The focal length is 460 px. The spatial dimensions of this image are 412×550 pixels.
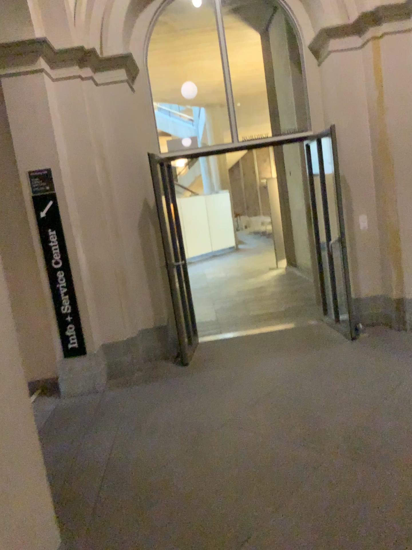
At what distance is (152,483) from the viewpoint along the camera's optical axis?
2.72 meters

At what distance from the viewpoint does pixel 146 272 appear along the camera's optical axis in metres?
4.84

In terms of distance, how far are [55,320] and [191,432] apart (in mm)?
1747

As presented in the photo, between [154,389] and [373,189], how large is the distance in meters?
2.97

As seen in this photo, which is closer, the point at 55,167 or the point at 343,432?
the point at 343,432

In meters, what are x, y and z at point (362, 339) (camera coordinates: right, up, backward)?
(1.65, -0.74, -4.83)

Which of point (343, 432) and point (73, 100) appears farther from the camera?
point (73, 100)

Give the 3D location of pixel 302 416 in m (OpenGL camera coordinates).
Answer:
(0.70, -1.06, -3.31)

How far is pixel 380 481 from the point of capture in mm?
2480

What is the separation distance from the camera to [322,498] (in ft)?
7.84

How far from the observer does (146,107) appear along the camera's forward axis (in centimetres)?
495

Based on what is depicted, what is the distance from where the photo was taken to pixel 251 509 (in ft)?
7.82

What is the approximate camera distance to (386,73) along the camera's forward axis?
178 inches

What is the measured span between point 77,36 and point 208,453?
3.77m

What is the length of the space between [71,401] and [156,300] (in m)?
1.33

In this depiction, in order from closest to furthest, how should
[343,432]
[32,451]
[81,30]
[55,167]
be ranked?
[32,451], [343,432], [55,167], [81,30]

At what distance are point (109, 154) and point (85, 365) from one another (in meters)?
2.05

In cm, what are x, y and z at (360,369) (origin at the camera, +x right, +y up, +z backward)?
(137, -88, -405)

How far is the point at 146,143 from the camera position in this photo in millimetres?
4938

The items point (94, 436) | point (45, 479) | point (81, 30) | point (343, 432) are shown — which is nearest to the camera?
point (45, 479)

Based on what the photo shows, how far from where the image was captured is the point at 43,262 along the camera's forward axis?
4359 mm

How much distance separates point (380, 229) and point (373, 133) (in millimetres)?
981

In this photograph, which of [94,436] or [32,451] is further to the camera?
[94,436]
